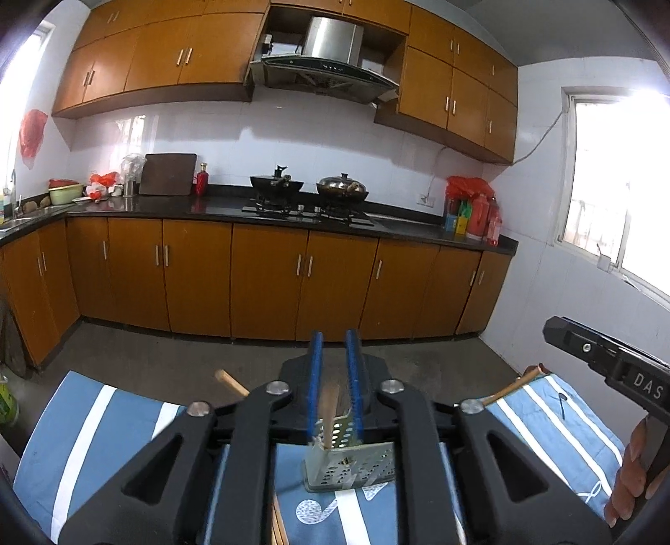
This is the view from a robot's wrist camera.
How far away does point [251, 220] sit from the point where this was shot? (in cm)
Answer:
117 centimeters
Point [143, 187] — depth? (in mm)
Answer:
1358 millimeters
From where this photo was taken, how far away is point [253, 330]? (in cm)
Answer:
141 centimeters
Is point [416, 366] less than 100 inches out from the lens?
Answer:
Yes
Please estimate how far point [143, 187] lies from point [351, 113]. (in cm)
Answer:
156 centimeters
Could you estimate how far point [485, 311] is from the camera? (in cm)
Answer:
180 centimeters
